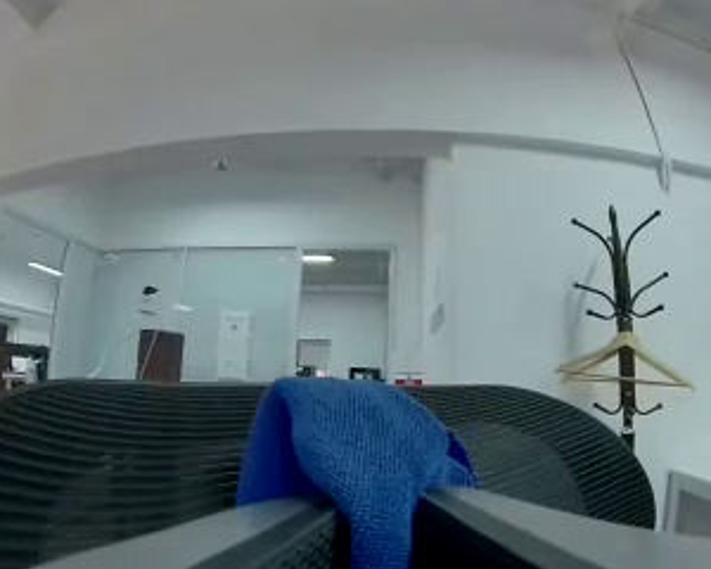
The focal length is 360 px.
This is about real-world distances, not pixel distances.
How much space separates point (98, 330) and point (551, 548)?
4.500 meters

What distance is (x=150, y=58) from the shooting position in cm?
176.8

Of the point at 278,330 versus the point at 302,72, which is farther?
the point at 278,330

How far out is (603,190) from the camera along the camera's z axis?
1341mm

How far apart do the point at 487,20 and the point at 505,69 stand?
37.6 cm

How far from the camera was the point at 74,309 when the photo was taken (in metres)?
3.373

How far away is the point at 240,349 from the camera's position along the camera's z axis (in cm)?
331.8

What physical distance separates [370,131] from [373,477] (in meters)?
1.548

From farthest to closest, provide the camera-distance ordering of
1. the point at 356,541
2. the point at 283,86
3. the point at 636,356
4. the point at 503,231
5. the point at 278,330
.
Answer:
the point at 278,330
the point at 283,86
the point at 503,231
the point at 636,356
the point at 356,541

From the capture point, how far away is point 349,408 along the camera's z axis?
0.353ft

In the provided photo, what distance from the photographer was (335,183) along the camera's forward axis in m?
3.507

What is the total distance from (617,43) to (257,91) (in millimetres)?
1913

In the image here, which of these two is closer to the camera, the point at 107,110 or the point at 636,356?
the point at 636,356

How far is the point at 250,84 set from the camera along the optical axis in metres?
1.604

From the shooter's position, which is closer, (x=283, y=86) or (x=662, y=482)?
(x=662, y=482)

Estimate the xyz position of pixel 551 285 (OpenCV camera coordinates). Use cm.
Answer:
(75.0, -0.5, 126.6)

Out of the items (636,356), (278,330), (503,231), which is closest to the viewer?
(636,356)

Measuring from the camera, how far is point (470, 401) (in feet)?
0.682

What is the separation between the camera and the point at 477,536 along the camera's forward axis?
69 millimetres

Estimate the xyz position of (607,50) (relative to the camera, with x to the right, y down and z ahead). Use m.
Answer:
(1.304, -1.279, 1.481)

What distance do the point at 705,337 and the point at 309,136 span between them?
1950mm

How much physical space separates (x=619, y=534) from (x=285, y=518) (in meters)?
0.077

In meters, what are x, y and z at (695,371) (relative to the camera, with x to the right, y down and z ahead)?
(1.426, 0.340, 1.110)
